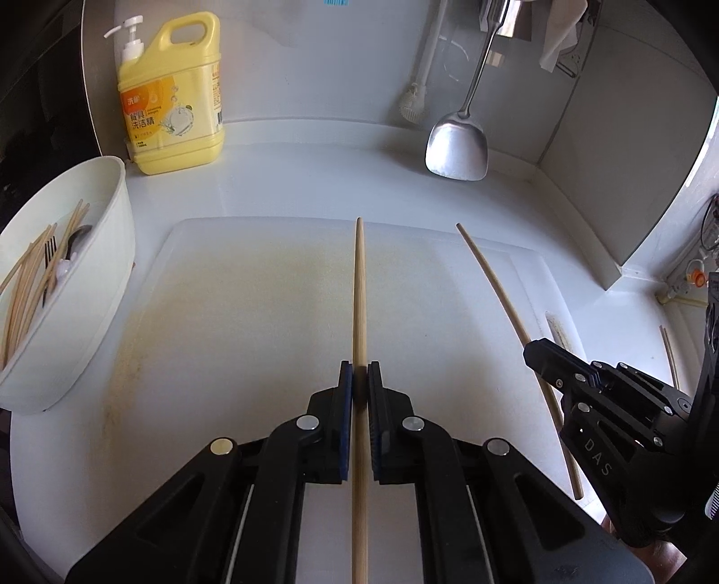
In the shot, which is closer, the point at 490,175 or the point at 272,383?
the point at 272,383

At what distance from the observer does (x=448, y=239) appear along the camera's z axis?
24.8cm

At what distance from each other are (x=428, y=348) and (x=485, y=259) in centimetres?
12.1

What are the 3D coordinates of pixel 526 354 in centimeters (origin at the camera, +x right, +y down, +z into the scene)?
(10.9, 3.5, 15.4)

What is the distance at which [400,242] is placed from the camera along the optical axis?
233mm

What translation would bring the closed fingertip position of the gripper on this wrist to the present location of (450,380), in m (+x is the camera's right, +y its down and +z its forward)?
(0.059, 0.017, 0.036)

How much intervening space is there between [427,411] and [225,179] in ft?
1.037

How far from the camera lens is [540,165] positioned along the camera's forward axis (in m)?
0.401

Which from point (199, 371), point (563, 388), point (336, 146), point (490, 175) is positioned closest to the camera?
point (563, 388)

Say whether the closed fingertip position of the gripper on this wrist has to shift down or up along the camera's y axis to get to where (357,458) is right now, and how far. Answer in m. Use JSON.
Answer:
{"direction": "down", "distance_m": 0.034}

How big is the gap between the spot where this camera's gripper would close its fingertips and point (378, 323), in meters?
0.058

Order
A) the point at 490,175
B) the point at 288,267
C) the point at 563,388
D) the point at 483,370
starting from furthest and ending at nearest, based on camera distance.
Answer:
the point at 490,175 > the point at 288,267 > the point at 483,370 > the point at 563,388

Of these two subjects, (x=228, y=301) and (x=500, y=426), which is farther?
(x=228, y=301)

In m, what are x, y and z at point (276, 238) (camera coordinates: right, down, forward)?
(-0.068, -0.051, 0.216)

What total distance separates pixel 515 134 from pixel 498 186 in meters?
0.119

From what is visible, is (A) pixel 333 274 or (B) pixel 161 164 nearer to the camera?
(A) pixel 333 274

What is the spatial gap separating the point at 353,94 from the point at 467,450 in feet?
1.360

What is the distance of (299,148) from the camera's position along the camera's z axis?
33.9 cm

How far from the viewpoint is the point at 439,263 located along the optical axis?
22.6 cm

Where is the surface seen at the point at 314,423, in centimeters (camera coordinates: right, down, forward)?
(-1.3, 3.6, 7.4)

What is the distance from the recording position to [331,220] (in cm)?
23.8

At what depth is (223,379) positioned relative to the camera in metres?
0.145

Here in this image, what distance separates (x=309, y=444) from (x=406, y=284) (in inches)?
6.10

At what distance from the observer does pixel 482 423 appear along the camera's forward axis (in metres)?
0.152

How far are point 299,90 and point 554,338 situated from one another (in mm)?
427

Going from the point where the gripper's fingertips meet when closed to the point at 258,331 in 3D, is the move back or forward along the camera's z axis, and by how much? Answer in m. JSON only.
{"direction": "forward", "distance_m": 0.037}

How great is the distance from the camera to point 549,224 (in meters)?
0.344
